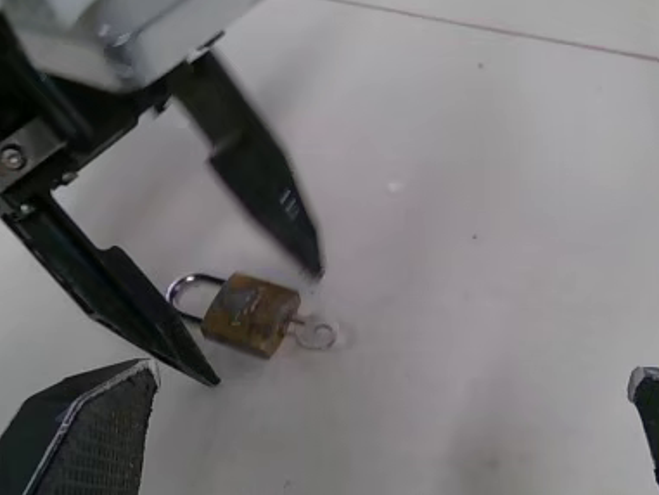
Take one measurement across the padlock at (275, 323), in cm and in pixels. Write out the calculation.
Physical size ~ 5.5 cm
Endpoints: (170, 288), (335, 343)
Apparent size = sqrt((335 - 170)**2 + (343 - 288)**2) = 174 px
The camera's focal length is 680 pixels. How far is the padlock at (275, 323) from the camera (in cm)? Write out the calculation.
Depth = focal length * physical size / apparent size = 680 * 5.5 / 174 = 21.5 cm
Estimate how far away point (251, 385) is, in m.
0.192
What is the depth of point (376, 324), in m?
0.198
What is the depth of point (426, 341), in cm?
19.3
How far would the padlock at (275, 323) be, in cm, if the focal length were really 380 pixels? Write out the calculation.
Depth = focal length * physical size / apparent size = 380 * 5.5 / 174 = 12.0 cm
